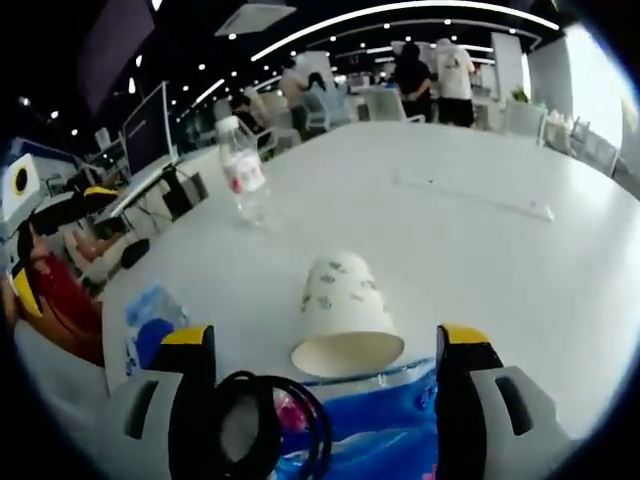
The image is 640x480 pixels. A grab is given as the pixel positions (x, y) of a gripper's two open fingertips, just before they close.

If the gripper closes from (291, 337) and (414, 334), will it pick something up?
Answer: Yes

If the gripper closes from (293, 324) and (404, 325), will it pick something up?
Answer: Yes

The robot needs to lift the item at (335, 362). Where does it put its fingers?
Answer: [[289, 318], [392, 291]]

